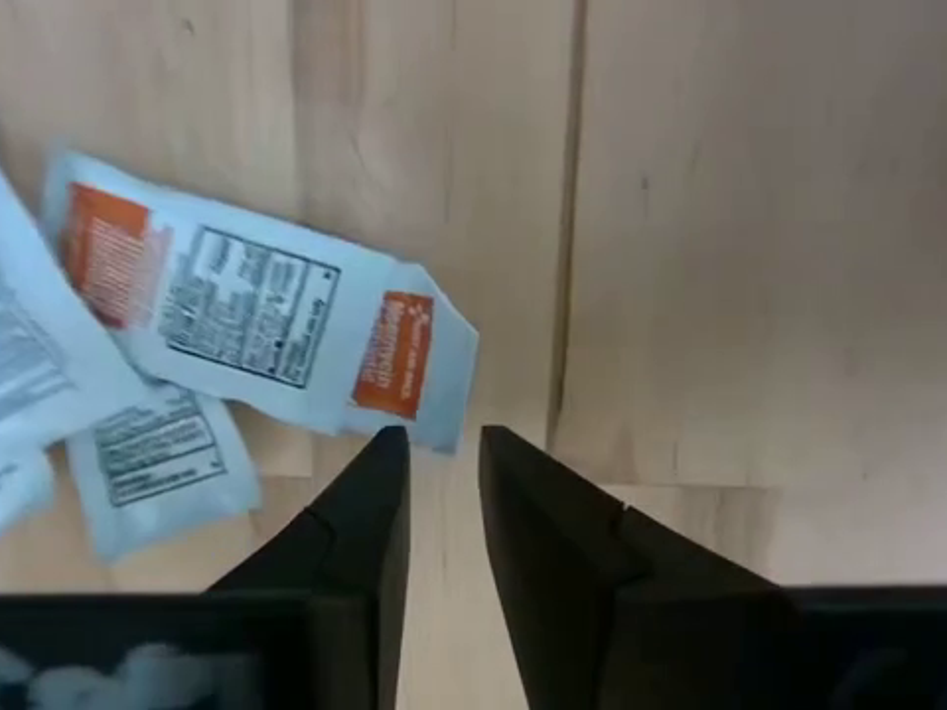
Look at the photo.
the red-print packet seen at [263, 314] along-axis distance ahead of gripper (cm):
1
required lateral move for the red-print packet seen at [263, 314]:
left
